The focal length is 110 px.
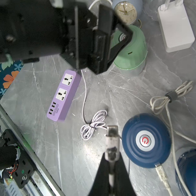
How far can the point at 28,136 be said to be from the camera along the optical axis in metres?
0.42

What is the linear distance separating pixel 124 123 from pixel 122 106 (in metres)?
0.04

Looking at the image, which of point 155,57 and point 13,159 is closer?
point 155,57

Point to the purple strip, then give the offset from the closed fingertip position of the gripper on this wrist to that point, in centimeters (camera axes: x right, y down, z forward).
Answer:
[64,94], offset (-11.6, -5.8, 26.9)

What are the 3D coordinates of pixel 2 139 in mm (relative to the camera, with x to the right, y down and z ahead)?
(-348, 139, 443)

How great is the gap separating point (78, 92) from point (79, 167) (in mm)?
212

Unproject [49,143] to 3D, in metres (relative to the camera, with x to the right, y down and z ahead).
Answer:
(-0.158, 0.138, 0.382)

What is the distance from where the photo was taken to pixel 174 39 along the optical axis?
0.27 metres

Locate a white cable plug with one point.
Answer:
(112, 134)

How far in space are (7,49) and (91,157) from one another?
0.967 feet

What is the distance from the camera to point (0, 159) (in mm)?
352

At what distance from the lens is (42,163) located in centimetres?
37.7

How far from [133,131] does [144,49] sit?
0.17 meters

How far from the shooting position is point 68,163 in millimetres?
337

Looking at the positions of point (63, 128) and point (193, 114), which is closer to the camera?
point (193, 114)

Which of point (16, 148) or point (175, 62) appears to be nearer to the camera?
point (175, 62)

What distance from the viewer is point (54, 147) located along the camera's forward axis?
369 millimetres

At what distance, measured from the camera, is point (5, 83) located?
1.949 feet

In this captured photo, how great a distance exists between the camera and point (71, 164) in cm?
33.4
